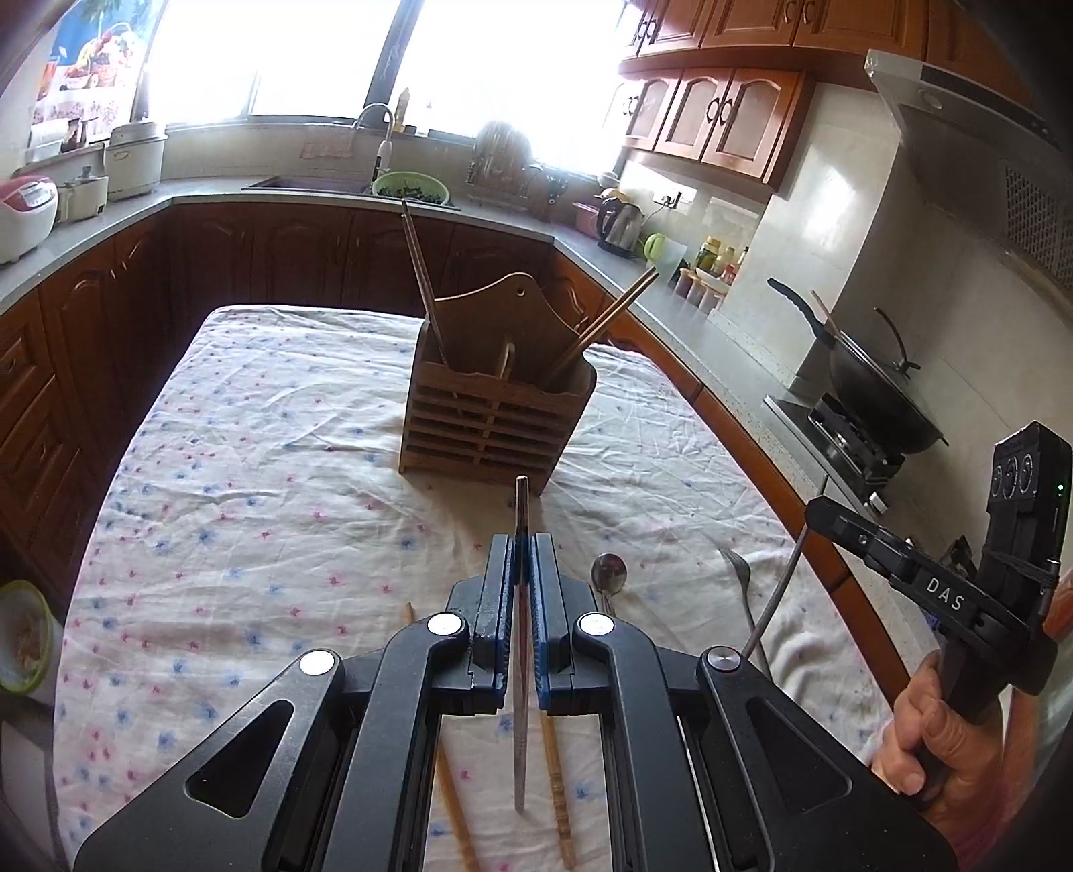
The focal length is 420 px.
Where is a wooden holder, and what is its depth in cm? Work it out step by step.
Position in the image: (471, 425)
Opposite edges: (408, 395), (571, 434)
Apparent span = sqrt((571 - 408)^2 + (434 - 395)^2) = 168 px
True span: about 14.6 cm
Depth = focal length * true span / apparent span = 420 * 14.6 / 168 = 36.5 cm
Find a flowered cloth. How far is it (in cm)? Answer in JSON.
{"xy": [262, 528], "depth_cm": 28.0}
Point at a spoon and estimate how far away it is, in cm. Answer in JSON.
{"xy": [609, 567], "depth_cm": 34.4}
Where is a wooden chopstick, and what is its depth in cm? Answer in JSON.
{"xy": [444, 779], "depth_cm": 18.6}
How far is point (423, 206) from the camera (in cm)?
122.9
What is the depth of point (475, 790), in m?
0.185
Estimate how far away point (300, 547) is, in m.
0.282
